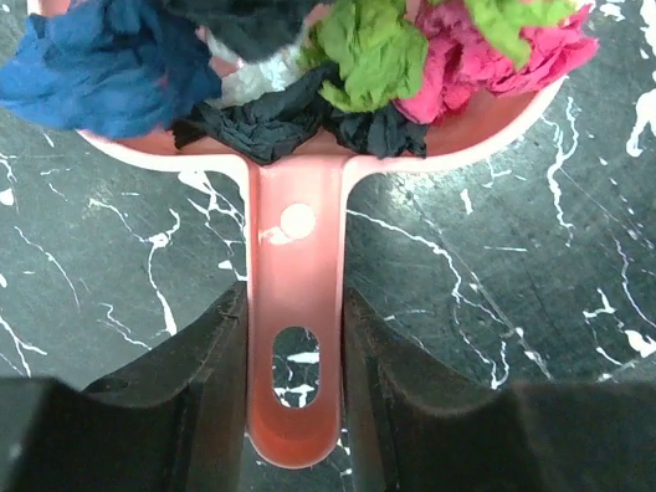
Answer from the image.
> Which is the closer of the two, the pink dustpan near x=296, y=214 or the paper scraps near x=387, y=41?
the paper scraps
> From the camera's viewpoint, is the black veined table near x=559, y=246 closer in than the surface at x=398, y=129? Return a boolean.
false
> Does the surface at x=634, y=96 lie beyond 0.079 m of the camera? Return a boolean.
true
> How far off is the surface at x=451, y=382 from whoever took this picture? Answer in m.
approximately 0.075 m
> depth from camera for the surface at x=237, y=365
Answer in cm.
approximately 8.4 cm
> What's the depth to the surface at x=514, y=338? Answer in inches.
approximately 7.3 in
